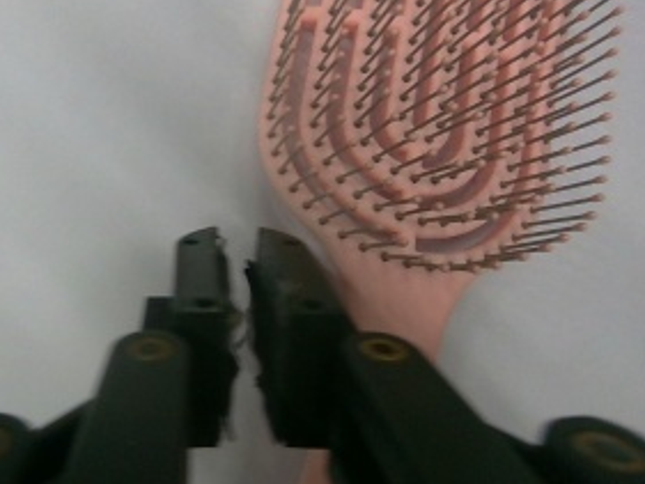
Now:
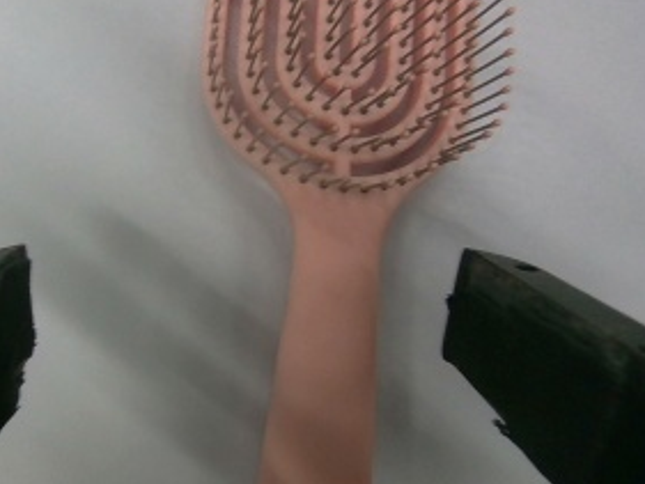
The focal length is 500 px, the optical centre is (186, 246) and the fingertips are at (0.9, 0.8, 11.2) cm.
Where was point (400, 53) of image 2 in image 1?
[477, 125]
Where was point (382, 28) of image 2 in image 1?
[462, 99]
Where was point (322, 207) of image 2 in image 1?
[381, 280]
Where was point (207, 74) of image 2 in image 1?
[266, 118]
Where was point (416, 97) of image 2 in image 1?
[491, 174]
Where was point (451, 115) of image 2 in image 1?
[523, 207]
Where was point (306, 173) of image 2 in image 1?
[367, 242]
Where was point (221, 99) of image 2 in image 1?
[280, 149]
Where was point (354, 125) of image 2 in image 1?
[423, 195]
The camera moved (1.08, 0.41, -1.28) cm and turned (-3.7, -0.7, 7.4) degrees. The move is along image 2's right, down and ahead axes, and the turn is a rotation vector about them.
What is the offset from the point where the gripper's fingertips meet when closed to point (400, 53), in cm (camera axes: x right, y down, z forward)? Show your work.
In image 1: (477, 125)
Lens distortion: small
With the camera's turn undone = (477, 125) rotated by (3.7, 0.7, -7.4) degrees = (471, 51)
Parallax in x = 471 - 400 = 71 px
Pixels from centre = 471 - 186 = 285 px
Depth = (focal length * move right - pixels from centre * move ahead) / parallax = (500 * 1.08 - 285 * (-1.28)) / 71 = (540 - (-364.8)) / 71 = 904.8 / 71 = 12.7 cm
Right of the camera = (x - centre x) * depth / focal length = (400 - 186) * 12.7 / 500 = 5.4 cm
Down from the camera = (y - centre y) * depth / focal length = (53 - 246) * 12.7 / 500 = -4.9 cm
Offset = (right, down, depth) - fingertips = (5.4, -4.9, 12.7) - (0.9, 0.8, 11.2) = (4.5, -5.7, 1.5) cm
Between the fingers? no
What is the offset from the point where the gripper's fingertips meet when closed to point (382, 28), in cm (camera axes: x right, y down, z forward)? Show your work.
In image 1: (462, 99)
Lens distortion: small
With the camera's turn undone = (462, 99) rotated by (3.7, 0.7, -7.4) degrees = (453, 26)
Parallax in x = 453 - 382 = 71 px
Pixels from centre = 453 - 186 = 267 px
Depth = (focal length * move right - pixels from centre * move ahead) / parallax = (500 * 1.08 - 267 * (-1.28)) / 71 = (540 - (-341.76)) / 71 = 881.76 / 71 = 12.4 cm
Right of the camera = (x - centre x) * depth / focal length = (382 - 186) * 12.4 / 500 = 4.9 cm
Down from the camera = (y - centre y) * depth / focal length = (28 - 246) * 12.4 / 500 = -5.4 cm
Offset = (right, down, depth) - fingertips = (4.9, -5.4, 12.4) - (0.9, 0.8, 11.2) = (4.0, -6.2, 1.2) cm
Between the fingers? no
